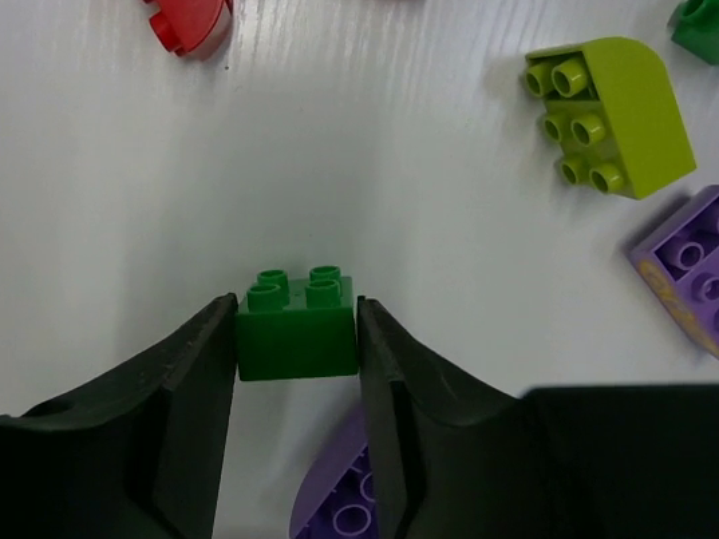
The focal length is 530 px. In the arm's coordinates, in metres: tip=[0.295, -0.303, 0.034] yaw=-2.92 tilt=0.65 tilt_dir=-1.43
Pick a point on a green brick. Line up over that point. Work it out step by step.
Green brick: pixel (297, 344)
Where the gripper would land: (295, 309)
Offset right in the image: about 0.000 m
Offset up in the image: about -0.005 m
Image right, in the arm's axes = (cos(yaw), sin(yaw)) = (cos(-2.92), sin(-2.92)) = (-0.976, -0.220)
Image up, in the arm's axes = (-sin(yaw), cos(yaw)) = (0.220, -0.976)
Move = offset right * image right + offset up * image up = 0.000 * (-0.976, -0.220) + (-0.005) * (0.220, -0.976) = (-0.001, 0.005) m
New position = tip + move = (0.295, -0.303) + (-0.001, 0.005) = (0.294, -0.298) m
Length of the move = sqrt((-0.001)^2 + 0.005^2) = 0.005 m
Lined up before the move (within 0.02 m)? 0.005 < 0.02, so yes
